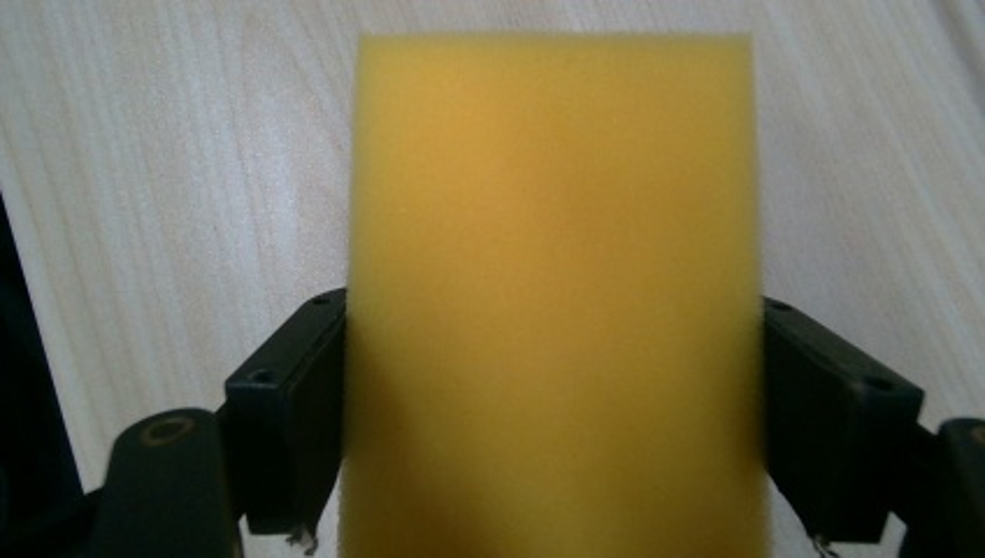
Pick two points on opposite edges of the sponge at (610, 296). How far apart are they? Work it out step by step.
True size ≈ 6.7 cm
Endpoints: (349, 296), (758, 296)
Apparent size = 758 - 349 = 409 px
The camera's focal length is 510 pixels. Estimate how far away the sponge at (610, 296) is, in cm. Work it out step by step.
Depth = focal length · true size / apparent size = 510 · 6.7 / 409 = 8.4 cm
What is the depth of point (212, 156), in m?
0.119
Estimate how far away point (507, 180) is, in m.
0.082
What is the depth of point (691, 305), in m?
0.081
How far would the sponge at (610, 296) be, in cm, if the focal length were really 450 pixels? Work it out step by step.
Depth = focal length · true size / apparent size = 450 · 6.7 / 409 = 7.4 cm
